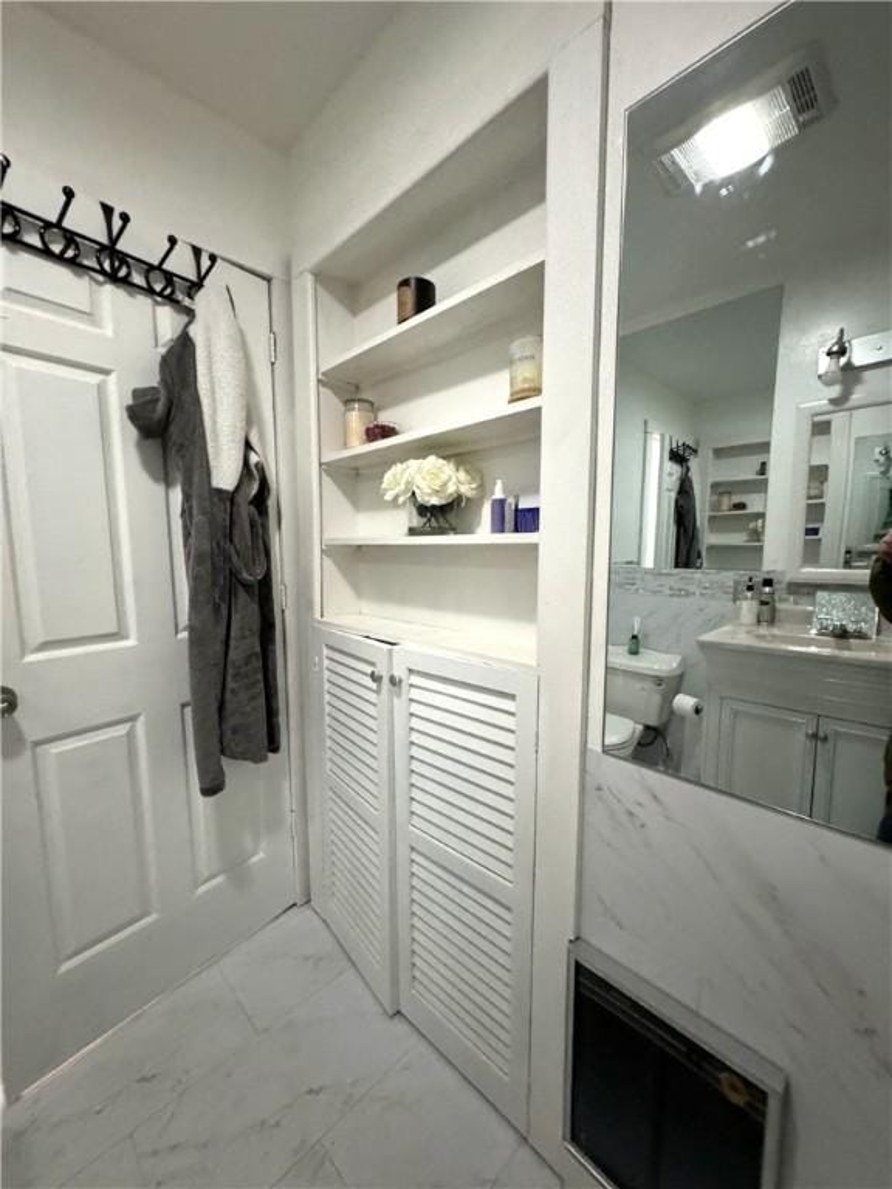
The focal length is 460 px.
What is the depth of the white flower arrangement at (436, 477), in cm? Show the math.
Edge pixels: (381, 481), (479, 481)
Real size ≈ 24.6 cm
Apparent size = 479 − 381 = 98 px
Distance = focal length × real size / apparent size = 460 × 24.6 / 98 = 115.5 cm
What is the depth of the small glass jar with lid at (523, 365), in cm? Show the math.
Edge pixels: (524, 336), (524, 400)
Real size ≈ 13.3 cm
Apparent size = 400 − 336 = 64 px
Distance = focal length × real size / apparent size = 460 × 13.3 / 64 = 95.6 cm
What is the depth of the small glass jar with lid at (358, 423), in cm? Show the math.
Edge pixels: (358, 397), (358, 447)
Real size ≈ 15.2 cm
Apparent size = 447 − 397 = 50 px
Distance = focal length × real size / apparent size = 460 × 15.2 / 50 = 139.8 cm
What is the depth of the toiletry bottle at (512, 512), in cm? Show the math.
Edge pixels: (511, 496), (511, 533)
Real size ≈ 8.6 cm
Apparent size = 533 − 496 = 37 px
Distance = focal length × real size / apparent size = 460 × 8.6 / 37 = 106.9 cm
